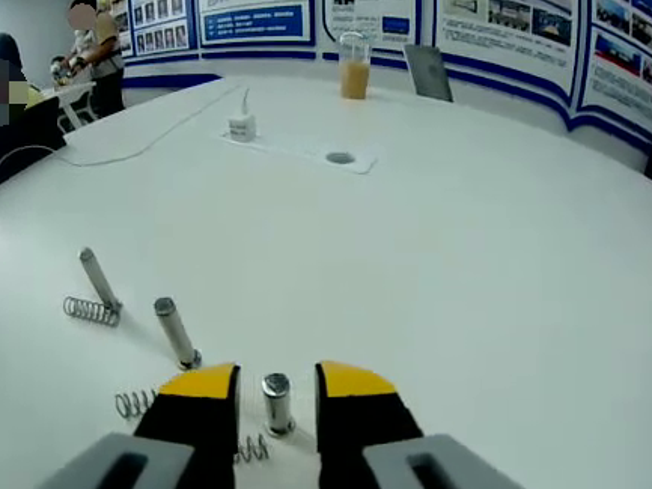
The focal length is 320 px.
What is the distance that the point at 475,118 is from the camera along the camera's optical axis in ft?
2.341

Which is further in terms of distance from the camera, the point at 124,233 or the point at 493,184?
the point at 493,184

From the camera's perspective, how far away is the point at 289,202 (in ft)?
1.122

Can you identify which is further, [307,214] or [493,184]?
[493,184]

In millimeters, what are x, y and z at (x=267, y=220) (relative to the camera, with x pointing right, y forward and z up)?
(-58, 312, 24)

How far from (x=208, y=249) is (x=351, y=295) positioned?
134mm

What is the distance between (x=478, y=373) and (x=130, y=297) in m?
0.266

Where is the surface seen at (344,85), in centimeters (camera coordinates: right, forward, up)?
(5.6, 73.2, 40.1)

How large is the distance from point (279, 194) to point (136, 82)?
3948mm

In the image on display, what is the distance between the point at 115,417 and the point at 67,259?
7.43 inches

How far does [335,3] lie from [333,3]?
0.011 metres

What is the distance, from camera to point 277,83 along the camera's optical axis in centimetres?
90.6

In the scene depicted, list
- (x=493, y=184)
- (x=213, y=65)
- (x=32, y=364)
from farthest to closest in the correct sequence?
(x=213, y=65) → (x=493, y=184) → (x=32, y=364)

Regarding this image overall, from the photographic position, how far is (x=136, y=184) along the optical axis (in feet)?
1.189

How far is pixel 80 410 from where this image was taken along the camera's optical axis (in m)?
0.136

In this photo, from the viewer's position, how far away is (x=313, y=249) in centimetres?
28.2

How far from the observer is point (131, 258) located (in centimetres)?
25.3

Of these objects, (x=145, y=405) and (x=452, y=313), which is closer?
(x=145, y=405)

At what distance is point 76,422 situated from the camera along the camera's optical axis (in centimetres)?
12.8

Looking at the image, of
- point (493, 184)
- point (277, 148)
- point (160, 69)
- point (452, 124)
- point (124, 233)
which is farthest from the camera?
point (160, 69)

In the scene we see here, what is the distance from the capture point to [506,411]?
0.162m

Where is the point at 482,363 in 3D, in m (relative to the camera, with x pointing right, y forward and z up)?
(0.112, 0.193, -0.084)

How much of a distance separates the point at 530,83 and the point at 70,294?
7.248 ft
